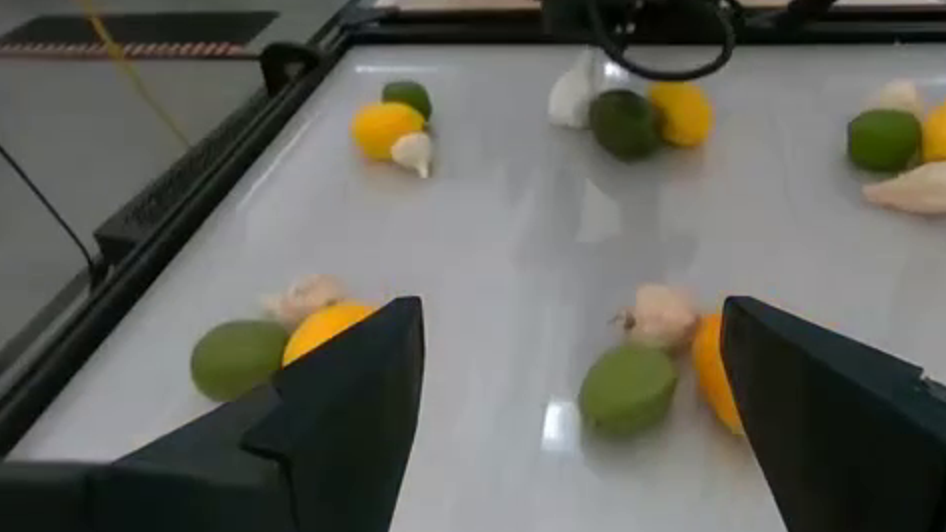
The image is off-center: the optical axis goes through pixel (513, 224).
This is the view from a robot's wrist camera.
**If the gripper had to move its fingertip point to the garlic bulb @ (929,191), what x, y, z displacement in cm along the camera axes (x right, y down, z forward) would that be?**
(28.3, -4.3, 34.4)

